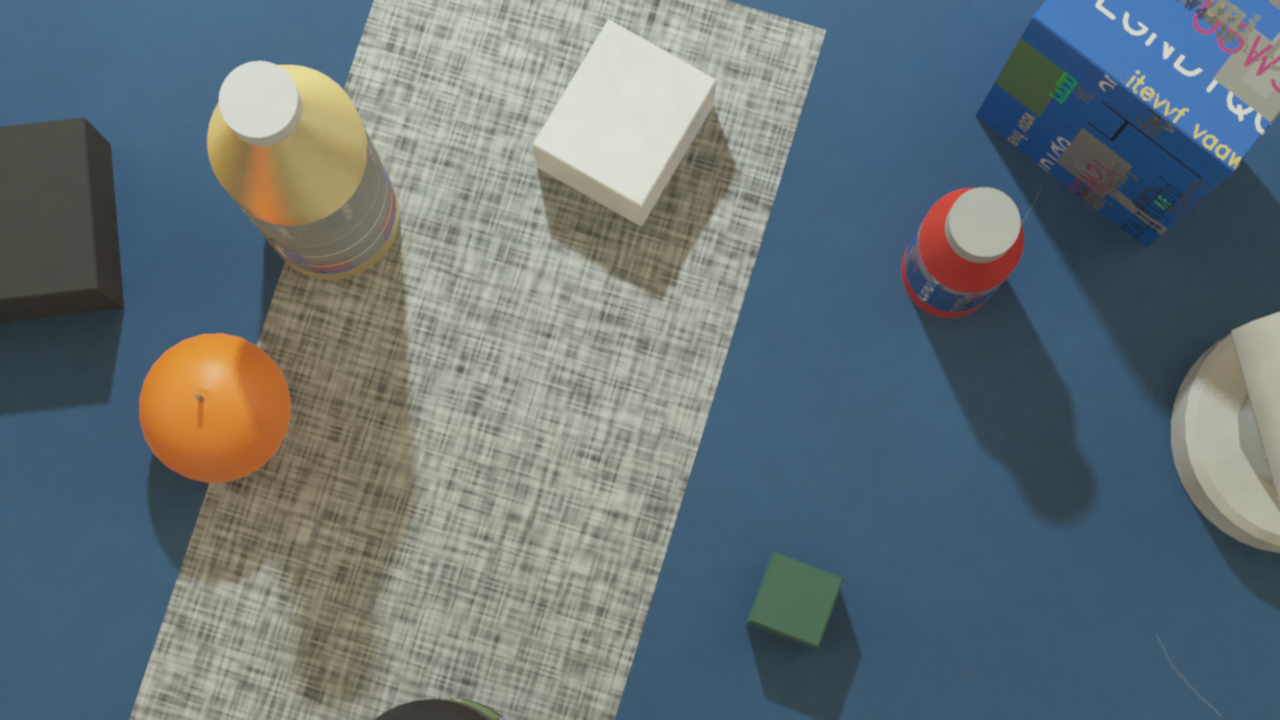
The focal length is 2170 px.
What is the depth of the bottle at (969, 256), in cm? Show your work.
Physical size ≈ 4.3 cm
Edge pixels: (924, 220), (1002, 282)
Size in pixels = sqrt((1002 - 924)^2 + (282 - 220)^2) = 100 px
Distance = focal length * physical size / size in pixels = 2170 * 4.3 / 100 = 93.3 cm
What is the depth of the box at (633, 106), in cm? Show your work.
Physical size ≈ 7.5 cm
Edge pixels: (583, 192), (666, 52)
Size in pixels = sqrt((666 - 583)^2 + (192 - 52)^2) = 163 px
Distance = focal length * physical size / size in pixels = 2170 * 7.5 / 163 = 99.8 cm
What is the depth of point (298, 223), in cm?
89.8
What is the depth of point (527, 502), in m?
1.005
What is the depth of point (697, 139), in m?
1.031
